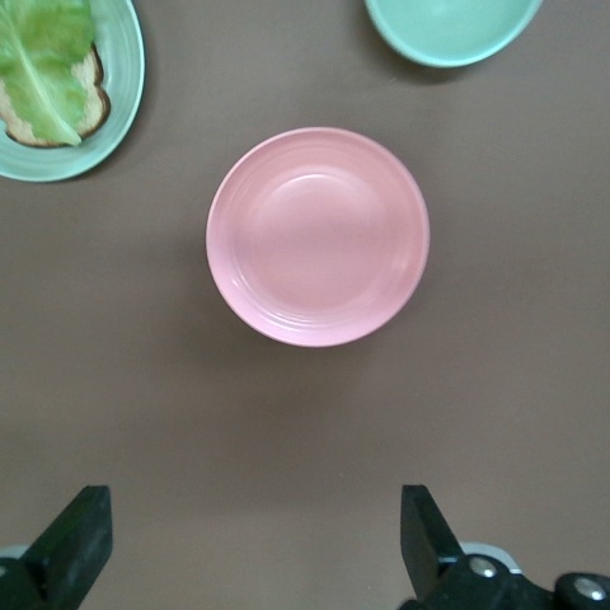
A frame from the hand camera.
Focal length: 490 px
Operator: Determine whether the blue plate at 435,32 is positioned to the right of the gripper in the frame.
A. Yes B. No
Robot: A.
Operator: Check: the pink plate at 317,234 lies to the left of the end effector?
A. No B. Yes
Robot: A.
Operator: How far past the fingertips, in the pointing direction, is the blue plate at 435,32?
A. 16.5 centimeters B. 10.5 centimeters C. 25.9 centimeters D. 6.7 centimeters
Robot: C.
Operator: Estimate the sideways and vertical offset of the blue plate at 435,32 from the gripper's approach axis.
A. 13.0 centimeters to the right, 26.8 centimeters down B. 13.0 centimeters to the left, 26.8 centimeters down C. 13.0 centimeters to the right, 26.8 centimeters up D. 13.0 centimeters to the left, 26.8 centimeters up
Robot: C.
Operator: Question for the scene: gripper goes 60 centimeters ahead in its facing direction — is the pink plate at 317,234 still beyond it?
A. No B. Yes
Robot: A.
